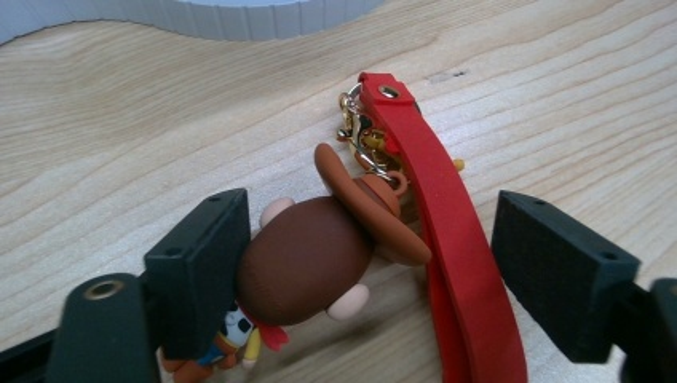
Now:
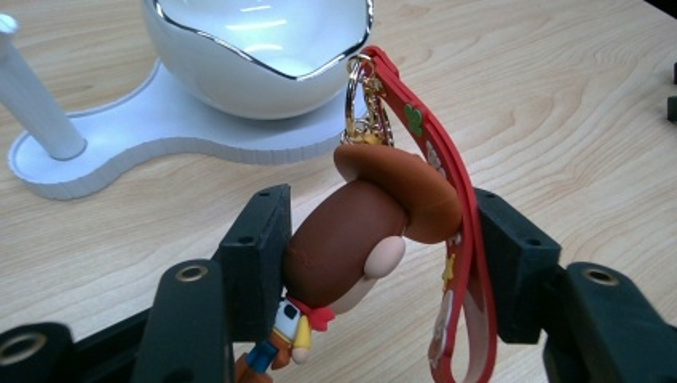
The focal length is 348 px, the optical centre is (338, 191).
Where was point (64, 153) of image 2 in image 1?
out of view
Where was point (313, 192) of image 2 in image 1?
[318, 84]
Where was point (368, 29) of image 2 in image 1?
out of view
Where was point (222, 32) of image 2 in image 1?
out of view
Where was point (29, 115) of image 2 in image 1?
out of view
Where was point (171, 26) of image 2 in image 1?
out of view
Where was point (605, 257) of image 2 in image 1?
out of view
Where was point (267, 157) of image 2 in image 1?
[239, 23]
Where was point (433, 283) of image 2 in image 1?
hidden
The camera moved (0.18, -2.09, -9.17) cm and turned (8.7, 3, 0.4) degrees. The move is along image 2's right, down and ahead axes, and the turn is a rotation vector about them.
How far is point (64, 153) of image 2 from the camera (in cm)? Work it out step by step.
Match in image 1: out of view, so can't triangulate
Depth by eye ≈ 20.3 cm
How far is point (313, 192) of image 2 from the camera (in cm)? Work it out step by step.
Match in image 1: (318, 84)
Lens distortion: small
Corrected for the turn = (318, 84) rotated by (-8.7, -3, -0.4) degrees = (300, 140)
Parallax in y = 140 - 192 = -52 px
Pixels from centre = 140 - 191 = -51 px
Depth = (focal length · move down - pixels from centre · move ahead) / parallax = (348 · (-2.09) - (-51) · (-9.17)) / (-52) = (-727.32 - 467.67) / (-52) = -1194.99 / (-52) = 23.0 cm
